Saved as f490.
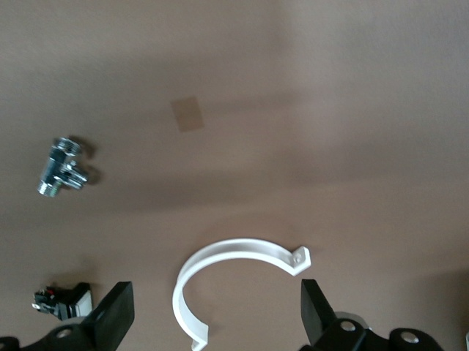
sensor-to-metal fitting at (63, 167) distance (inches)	10.3
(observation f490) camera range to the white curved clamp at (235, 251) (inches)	11.7
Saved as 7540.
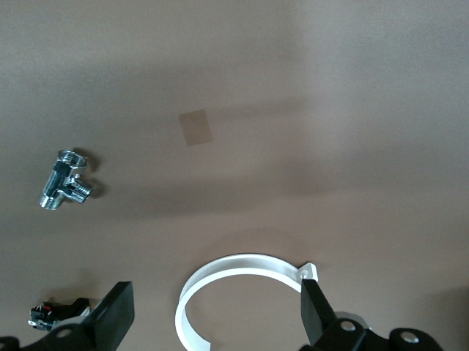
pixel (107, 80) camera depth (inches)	9.3
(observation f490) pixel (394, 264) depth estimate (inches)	13.1
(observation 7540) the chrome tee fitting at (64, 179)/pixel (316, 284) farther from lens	chrome tee fitting at (64, 179)
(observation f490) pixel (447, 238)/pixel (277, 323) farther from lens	pixel (277, 323)
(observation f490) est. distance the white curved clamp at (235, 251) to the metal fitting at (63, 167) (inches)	7.3
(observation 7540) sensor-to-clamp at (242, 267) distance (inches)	11.4
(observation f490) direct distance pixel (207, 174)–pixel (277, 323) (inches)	9.0
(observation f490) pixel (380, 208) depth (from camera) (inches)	11.8
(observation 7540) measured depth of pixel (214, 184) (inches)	10.8
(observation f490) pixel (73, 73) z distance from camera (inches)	9.5
